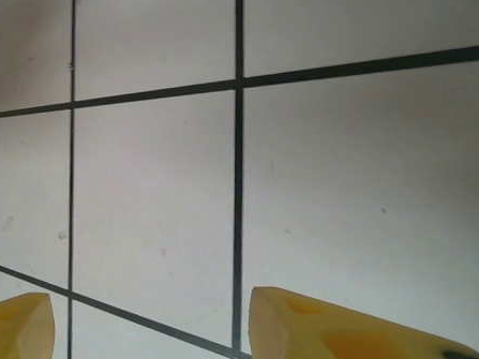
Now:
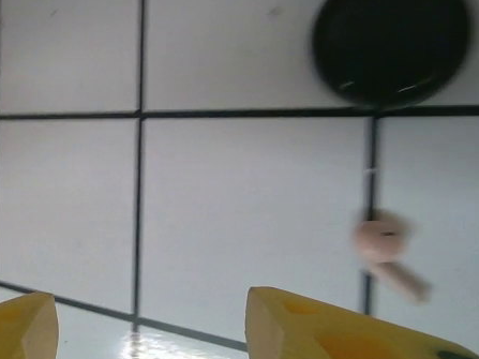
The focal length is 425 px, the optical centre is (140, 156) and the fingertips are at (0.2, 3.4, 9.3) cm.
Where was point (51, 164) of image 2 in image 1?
[132, 154]
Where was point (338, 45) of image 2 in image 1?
out of view
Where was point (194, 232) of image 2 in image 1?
[316, 237]
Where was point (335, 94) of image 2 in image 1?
out of view
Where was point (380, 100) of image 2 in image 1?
out of view
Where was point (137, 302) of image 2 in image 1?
[238, 333]
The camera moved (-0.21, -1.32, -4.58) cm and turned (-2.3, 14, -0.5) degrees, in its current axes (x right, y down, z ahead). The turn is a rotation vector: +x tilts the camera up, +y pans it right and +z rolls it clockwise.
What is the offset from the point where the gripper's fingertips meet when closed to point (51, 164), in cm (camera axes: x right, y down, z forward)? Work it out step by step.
Match in image 1: (132, 154)
Lens distortion: small
Without the rotation = (132, 154) rotated by (2.3, -14, 0.5) degrees = (26, 136)
Parallax in y = 136 - 164 = -28 px
Pixels from centre = 136 - 156 = -20 px
Depth = (focal length * move down - pixels from centre * move ahead) / parallax = (425 * (-1.32) - (-20) * (-4.58)) / (-28) = (-561 - 91.6) / (-28) = -652.6 / (-28) = 23.3 cm
Right of the camera = (x - centre x) * depth / focal length = (51 - 140) * 23.3 / 425 = -4.9 cm
Down from the camera = (y - centre y) * depth / focal length = (164 - 156) * 23.3 / 425 = 0.4 cm
From the fingertips = (right, down, depth) - fingertips = (-4.9, 0.4, 23.3) - (0.2, 3.4, 9.3) = (-5.1, -3.0, 14.0) cm
Between the fingers? no
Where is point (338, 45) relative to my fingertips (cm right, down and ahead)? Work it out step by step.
Match in image 1: out of view, so can't triangulate
Depth by eye ~ 14.6 cm
Right of the camera = (x - centre x) * depth / focal length = (338 - 140) * 14.6 / 425 = 6.8 cm
Down from the camera = (y - centre y) * depth / focal length = (45 - 156) * 14.6 / 425 = -3.8 cm
From the fingertips = (right, down, depth) - fingertips = (6.8, -3.8, 14.6) - (0.2, 3.4, 9.3) = (6.6, -7.2, 5.3) cm
Between the fingers? no
